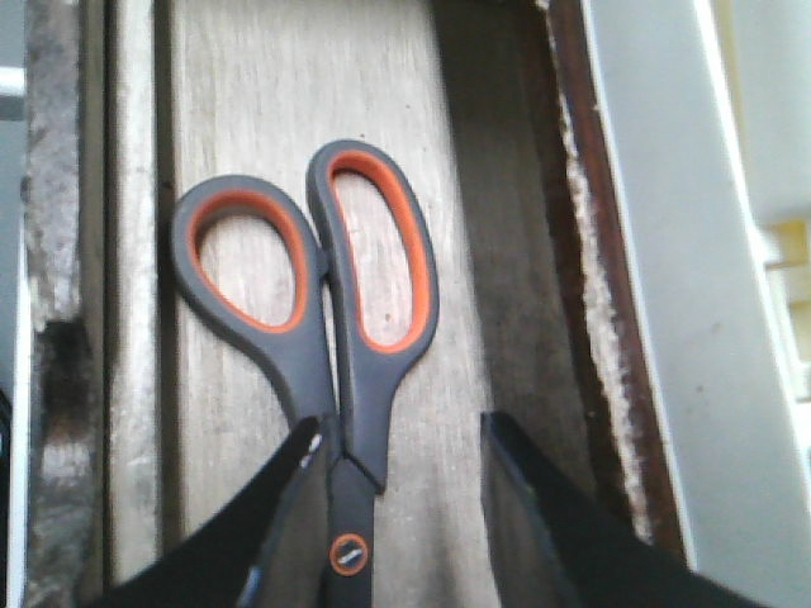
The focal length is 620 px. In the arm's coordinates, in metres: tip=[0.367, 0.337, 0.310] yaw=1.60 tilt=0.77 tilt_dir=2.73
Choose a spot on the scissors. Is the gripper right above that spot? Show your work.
Scissors: at (357, 405)
Where the gripper would land: (325, 474)
Error right in the image ≈ 0.006 m
Error up in the image ≈ 0.018 m
Image right, in the arm's axes = (cos(yaw), sin(yaw)) = (cos(1.60), sin(1.60)) = (-0.029, 1.000)
Image up, in the arm's axes = (-sin(yaw), cos(yaw)) = (-1.000, -0.029)
Move = error right × image right + error up × image up = 0.006 × (-0.029, 1.000) + 0.018 × (-1.000, -0.029) = (-0.018, 0.005) m
Target = tip + move = (0.367, 0.337) + (-0.018, 0.005) = (0.349, 0.342) m
Length of the move = √((-0.018)² + 0.005²) = 0.019 m
Lined up (within 0.02 m)? 0.019 < 0.02, so yes
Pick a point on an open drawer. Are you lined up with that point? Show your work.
Open drawer: at (254, 101)
Where the gripper would land: (325, 474)
Error right in the image ≈ -0.026 m
Error up in the image ≈ 0.112 m
Image right, in the arm's axes = (cos(yaw), sin(yaw)) = (cos(1.60), sin(1.60)) = (-0.029, 1.000)
Image up, in the arm's axes = (-sin(yaw), cos(yaw)) = (-1.000, -0.029)
Move = error right × image right + error up × image up = -0.026 × (-0.029, 1.000) + 0.112 × (-1.000, -0.029) = (-0.111, -0.029) m
Target = tip + move = (0.367, 0.337) + (-0.111, -0.029) = (0.256, 0.308) m
Length of the move = √((-0.111)² + (-0.029)²) = 0.115 m
Lined up (within 0.02 m)? 0.115 ≥ 0.02, so no
